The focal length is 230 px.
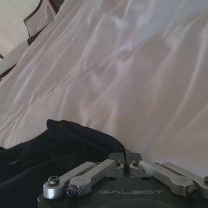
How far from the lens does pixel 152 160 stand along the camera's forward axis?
0.21 metres

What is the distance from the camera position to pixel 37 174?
0.24 metres

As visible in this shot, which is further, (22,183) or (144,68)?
(144,68)

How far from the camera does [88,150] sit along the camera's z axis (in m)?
0.25

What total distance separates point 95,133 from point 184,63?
131 millimetres

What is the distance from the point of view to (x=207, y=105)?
20.6 cm

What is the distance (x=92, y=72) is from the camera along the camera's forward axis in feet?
1.32

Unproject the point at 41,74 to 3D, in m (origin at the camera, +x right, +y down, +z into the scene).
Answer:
(-0.159, -0.077, 0.603)

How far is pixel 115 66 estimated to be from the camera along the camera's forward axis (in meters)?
0.37

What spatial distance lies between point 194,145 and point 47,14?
3.10m

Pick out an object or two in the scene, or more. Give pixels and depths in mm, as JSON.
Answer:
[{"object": "shirt", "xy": [74, 138], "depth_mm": 268}]

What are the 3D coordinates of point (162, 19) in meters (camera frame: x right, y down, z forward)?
(0.099, -0.144, 0.389)

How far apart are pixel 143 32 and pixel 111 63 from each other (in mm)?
82

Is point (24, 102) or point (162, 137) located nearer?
point (162, 137)

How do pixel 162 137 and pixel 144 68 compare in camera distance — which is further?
pixel 144 68

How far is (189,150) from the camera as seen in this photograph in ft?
0.62

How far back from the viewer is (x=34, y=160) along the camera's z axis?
30.6 centimetres

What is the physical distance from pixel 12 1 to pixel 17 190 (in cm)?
395.6
